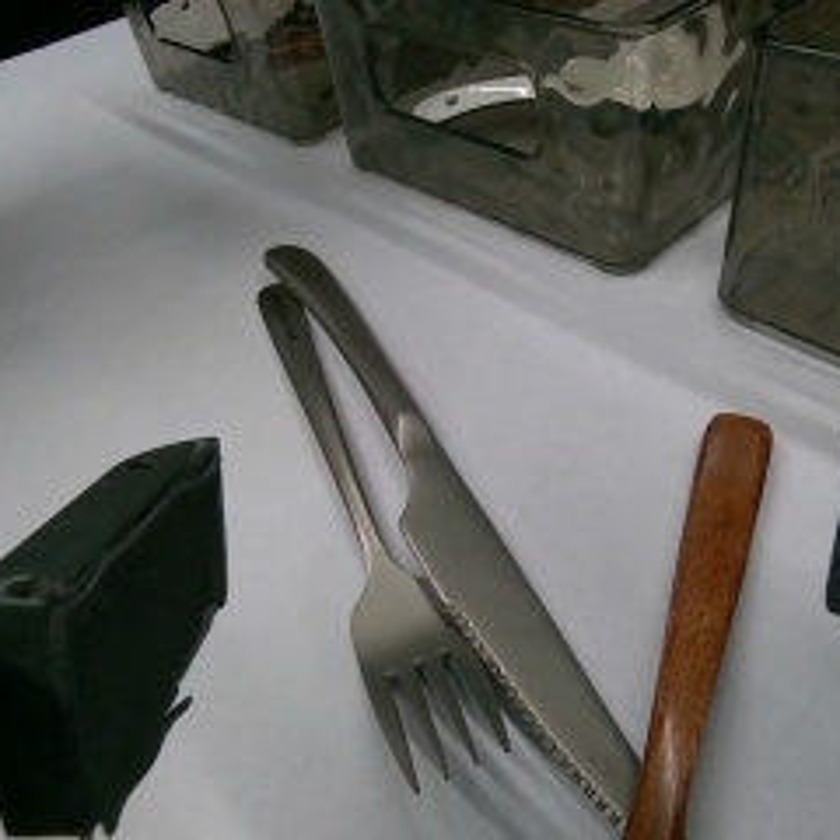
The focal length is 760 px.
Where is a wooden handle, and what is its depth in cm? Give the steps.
Pixel: (705, 596)
Opposite edges: (665, 622), (730, 636)
Size in the image = √((730 - 665)² + (636 - 622)²) = 66 px
Physical size ≈ 1.3 cm
Depth = focal length × physical size / size in the image = 760 × 1.3 / 66 = 15.0 cm
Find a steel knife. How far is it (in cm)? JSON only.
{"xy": [491, 596], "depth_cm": 16.6}
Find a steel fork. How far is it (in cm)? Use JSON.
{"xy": [365, 565], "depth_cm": 18.2}
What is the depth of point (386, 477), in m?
0.20
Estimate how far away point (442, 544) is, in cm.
17.8
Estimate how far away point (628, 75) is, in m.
0.20
